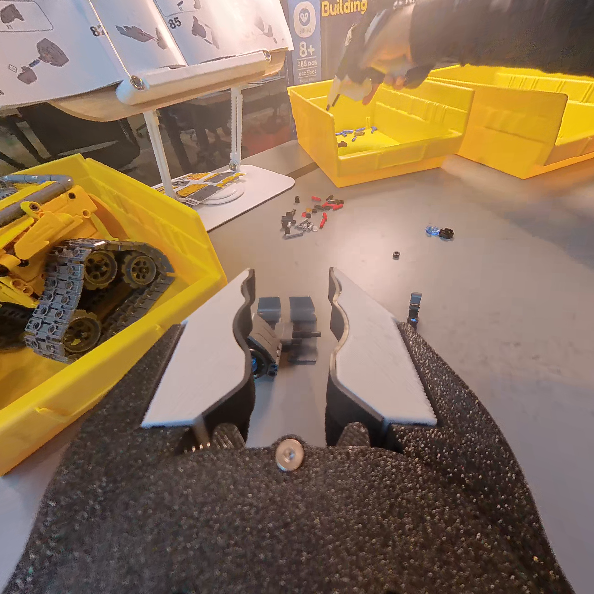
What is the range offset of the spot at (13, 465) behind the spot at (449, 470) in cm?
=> 11.3
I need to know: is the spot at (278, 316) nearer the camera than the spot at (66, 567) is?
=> no
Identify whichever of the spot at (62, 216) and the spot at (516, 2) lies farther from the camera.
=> spot at (516, 2)
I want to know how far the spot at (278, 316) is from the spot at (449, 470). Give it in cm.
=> 17.9
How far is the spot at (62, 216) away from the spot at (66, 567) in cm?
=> 23.5
